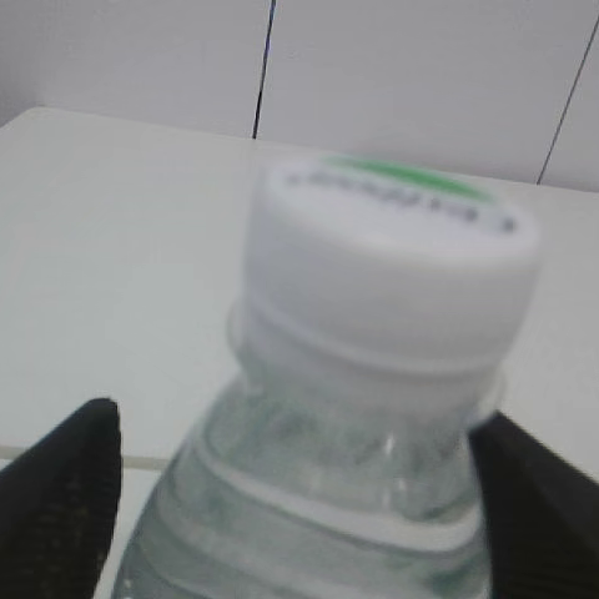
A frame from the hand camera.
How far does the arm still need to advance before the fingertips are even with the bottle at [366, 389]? Approximately 7.9 in.
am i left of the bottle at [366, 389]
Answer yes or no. Yes
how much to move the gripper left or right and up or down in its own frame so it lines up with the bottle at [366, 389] 1.9 in to the right / 4.3 in down.
